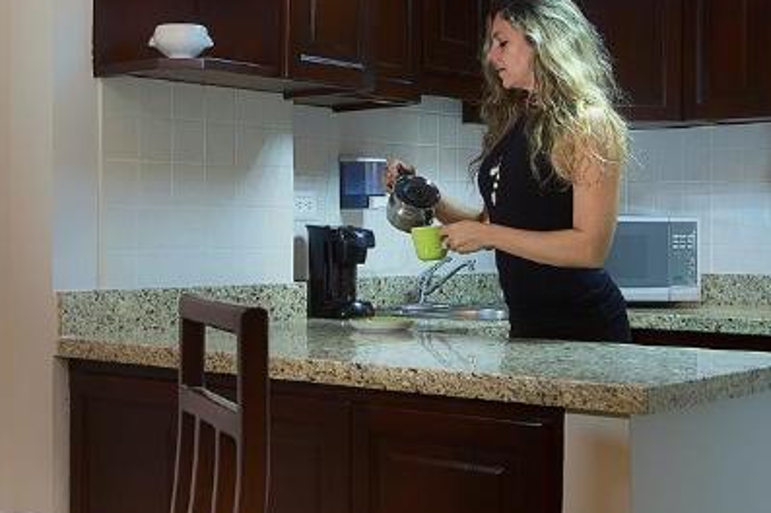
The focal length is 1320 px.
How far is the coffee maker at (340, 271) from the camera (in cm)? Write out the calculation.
Opposite edges: (340, 225), (340, 318)
Real size ≈ 25.4 cm
Size in the image = 318 - 225 = 93 px
Depth = focal length * real size / size in the image = 1320 * 25.4 / 93 = 360.5 cm
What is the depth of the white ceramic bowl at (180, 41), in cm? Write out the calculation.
Opposite edges: (147, 43), (213, 43)
Real size ≈ 15.3 cm
Size in the image = 213 - 147 = 66 px
Depth = focal length * real size / size in the image = 1320 * 15.3 / 66 = 306.0 cm
